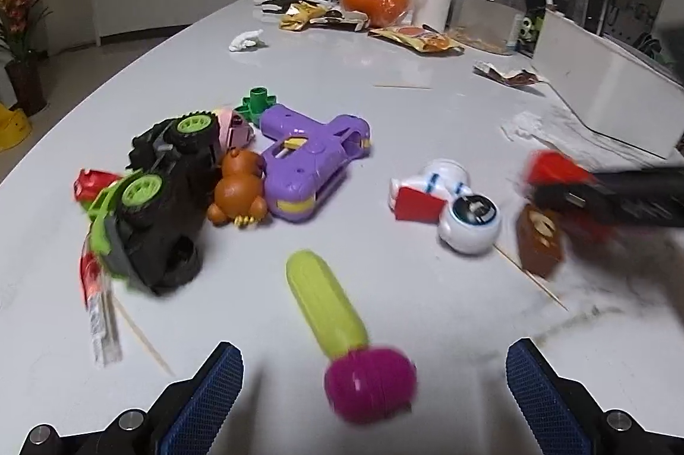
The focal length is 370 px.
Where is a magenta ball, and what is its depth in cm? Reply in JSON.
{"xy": [368, 385], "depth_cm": 11.5}
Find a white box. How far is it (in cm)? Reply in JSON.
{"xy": [619, 96], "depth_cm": 31.4}
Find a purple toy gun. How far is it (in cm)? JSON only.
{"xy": [306, 165], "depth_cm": 18.5}
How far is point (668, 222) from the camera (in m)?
0.125
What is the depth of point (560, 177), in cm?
21.5
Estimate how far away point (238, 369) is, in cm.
10.8
